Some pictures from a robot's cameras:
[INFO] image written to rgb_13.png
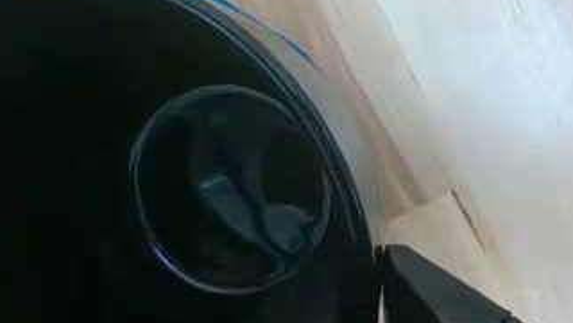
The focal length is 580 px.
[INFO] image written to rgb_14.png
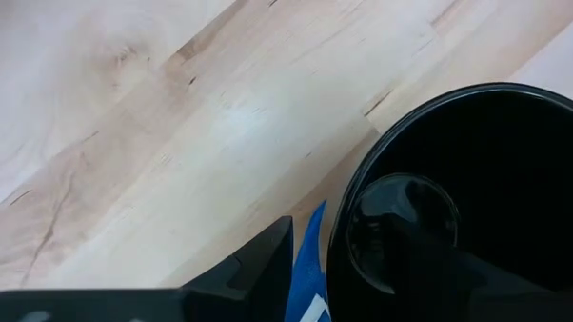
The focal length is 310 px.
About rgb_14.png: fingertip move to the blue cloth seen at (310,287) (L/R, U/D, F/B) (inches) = 0.4 to the left, then 2.4 down, then 1.7 forward
